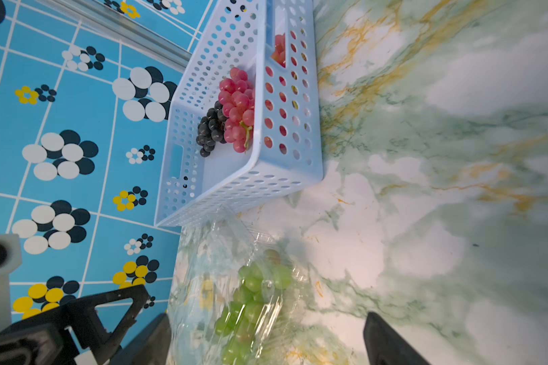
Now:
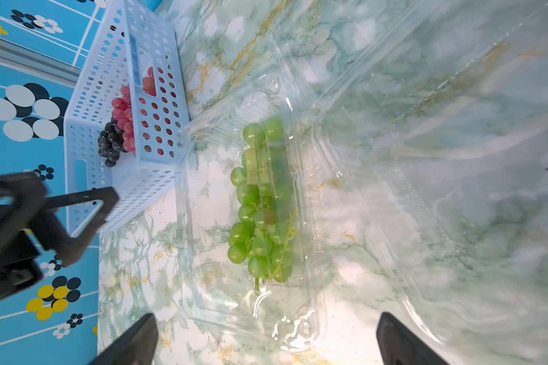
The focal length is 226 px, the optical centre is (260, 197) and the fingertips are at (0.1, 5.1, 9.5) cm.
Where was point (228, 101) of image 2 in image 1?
[410, 77]
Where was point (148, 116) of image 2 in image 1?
[273, 95]
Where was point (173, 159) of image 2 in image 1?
[296, 163]
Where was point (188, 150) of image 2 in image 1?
[315, 152]
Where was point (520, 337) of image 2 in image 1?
out of view
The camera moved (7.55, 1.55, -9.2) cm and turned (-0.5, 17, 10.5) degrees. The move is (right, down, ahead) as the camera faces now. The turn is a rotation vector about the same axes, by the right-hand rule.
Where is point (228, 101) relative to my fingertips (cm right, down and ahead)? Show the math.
Match in image 1: (410, 77)
Lens distortion: small
Corrected for the turn = (410, 77) rotated by (0.5, -17, -10.5) degrees = (308, 72)
Parallax in x = 308 - 228 = 80 px
Pixels from centre = 308 - 260 = 48 px
Depth = (focal length * move right - pixels from centre * move ahead) / parallax = (226 * 7.55 - 48 * (-9.2)) / 80 = (1706.3 - (-441.6)) / 80 = 2147.9 / 80 = 26.8 cm
Right of the camera ~ -3.8 cm
Down from the camera ~ -10.7 cm
Offset = (right, down, depth) - fingertips = (-3.8, -10.7, 26.8) - (0.1, 5.1, 9.5) = (-3.9, -15.8, 17.3) cm
Would closing now pinch that exact spot? no
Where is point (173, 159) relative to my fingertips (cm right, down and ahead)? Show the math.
Match in image 1: (296, 163)
Lens distortion: small
Corrected for the turn = (296, 163) rotated by (0.5, -17, -10.5) degrees = (222, 161)
Parallax in x = 222 - 173 = 49 px
Pixels from centre = 222 - 260 = -38 px
Depth = (focal length * move right - pixels from centre * move ahead) / parallax = (226 * 7.55 - (-38) * (-9.2)) / 49 = (1706.3 - 349.6) / 49 = 1356.7 / 49 = 27.7 cm
Right of the camera ~ -10.8 cm
Down from the camera ~ -4.4 cm
Offset = (right, down, depth) - fingertips = (-10.8, -4.4, 27.7) - (0.1, 5.1, 9.5) = (-10.9, -9.5, 18.2) cm
Would closing now pinch that exact spot? no
